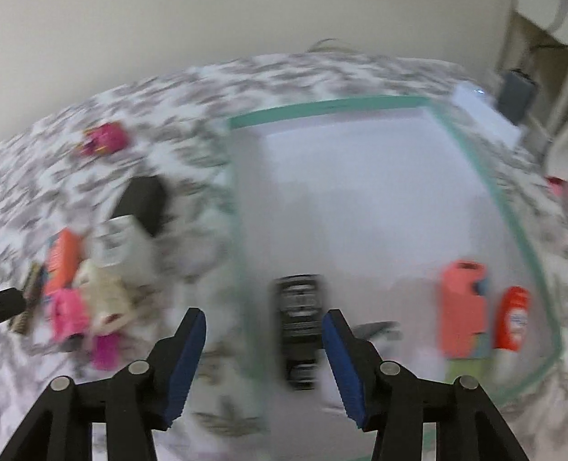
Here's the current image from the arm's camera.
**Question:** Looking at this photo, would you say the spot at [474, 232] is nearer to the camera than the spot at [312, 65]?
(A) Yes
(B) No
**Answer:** (A)

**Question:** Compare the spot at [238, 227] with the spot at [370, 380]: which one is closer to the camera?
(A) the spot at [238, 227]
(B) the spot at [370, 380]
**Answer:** (B)

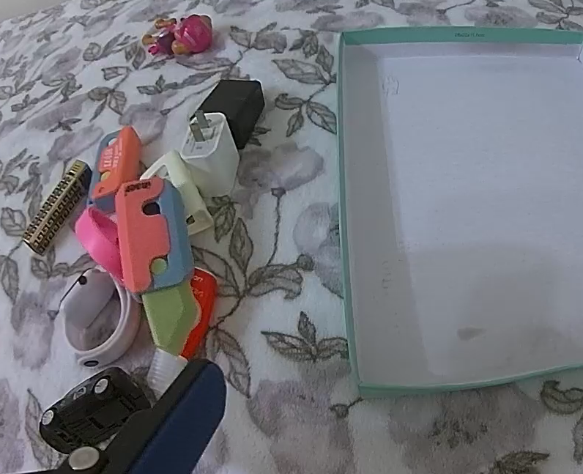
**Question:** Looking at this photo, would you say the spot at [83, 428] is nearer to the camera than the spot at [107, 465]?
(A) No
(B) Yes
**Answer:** (A)

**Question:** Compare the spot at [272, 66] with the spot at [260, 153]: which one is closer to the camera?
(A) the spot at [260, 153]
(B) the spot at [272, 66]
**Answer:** (A)

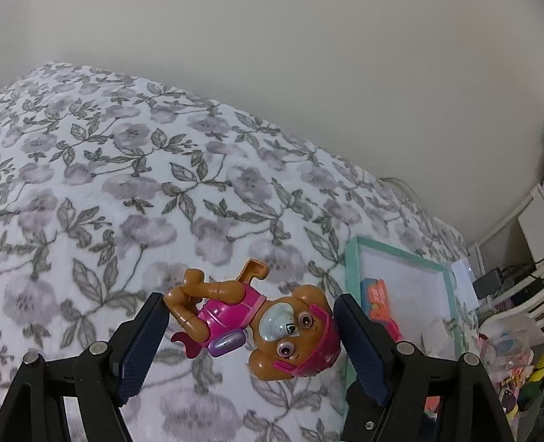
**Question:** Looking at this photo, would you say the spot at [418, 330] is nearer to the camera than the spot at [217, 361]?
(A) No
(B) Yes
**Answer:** (A)

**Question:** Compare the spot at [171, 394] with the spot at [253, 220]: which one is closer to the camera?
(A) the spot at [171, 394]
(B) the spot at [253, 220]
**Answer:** (A)

